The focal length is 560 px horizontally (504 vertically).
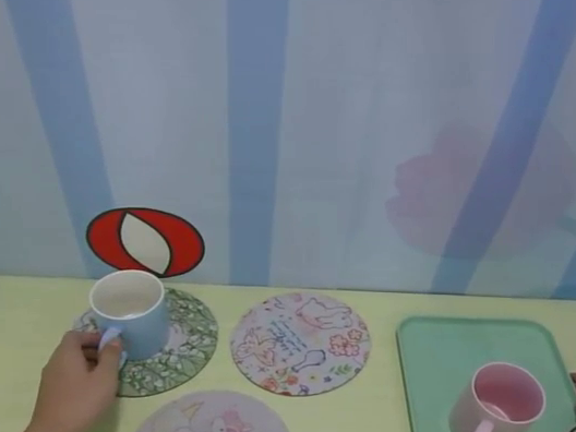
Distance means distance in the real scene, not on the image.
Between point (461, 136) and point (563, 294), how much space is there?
1.194ft

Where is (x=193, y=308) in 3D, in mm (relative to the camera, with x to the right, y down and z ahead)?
(-124, 135, 749)

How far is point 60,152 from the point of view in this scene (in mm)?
625

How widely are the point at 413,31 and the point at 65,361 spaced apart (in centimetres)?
48.4

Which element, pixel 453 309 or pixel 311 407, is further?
pixel 453 309

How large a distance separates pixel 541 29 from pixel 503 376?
1.306ft

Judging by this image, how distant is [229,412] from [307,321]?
171mm

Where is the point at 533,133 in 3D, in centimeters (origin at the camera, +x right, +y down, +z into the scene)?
(27.1, -10.1, 61.1)

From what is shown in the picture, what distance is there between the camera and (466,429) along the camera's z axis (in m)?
0.615

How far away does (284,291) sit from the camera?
0.779m

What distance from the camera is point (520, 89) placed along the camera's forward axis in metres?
0.573

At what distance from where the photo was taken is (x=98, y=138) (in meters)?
0.608

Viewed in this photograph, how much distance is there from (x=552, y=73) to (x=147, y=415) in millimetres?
587

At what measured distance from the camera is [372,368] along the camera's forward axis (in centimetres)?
68.9

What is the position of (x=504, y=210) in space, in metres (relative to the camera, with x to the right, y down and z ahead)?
(0.272, -0.008, 0.690)

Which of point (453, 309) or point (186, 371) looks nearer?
point (186, 371)

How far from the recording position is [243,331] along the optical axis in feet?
2.369

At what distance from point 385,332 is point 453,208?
20.2 centimetres

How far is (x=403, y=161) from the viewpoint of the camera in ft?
2.105

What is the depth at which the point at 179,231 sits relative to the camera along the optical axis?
708mm

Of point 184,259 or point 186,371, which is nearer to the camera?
point 186,371
